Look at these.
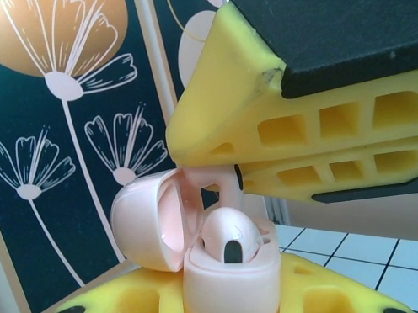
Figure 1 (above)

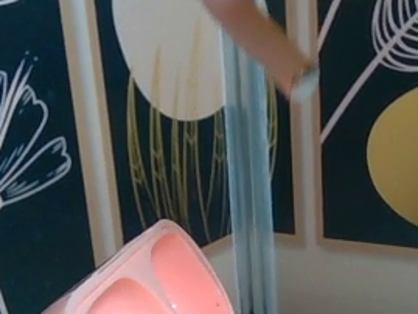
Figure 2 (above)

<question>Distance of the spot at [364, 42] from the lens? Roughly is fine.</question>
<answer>736 mm.</answer>
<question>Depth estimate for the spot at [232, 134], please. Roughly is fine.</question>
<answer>829 mm.</answer>
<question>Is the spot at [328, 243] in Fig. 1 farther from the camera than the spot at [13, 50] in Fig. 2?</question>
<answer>Yes.</answer>
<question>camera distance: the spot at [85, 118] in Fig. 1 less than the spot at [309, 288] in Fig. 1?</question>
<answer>No.</answer>
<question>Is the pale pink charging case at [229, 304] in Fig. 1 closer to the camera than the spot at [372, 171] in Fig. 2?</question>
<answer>Yes.</answer>
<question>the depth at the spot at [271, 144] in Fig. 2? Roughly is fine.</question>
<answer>834 mm.</answer>
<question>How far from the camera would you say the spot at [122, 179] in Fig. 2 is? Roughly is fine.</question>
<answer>671 mm.</answer>
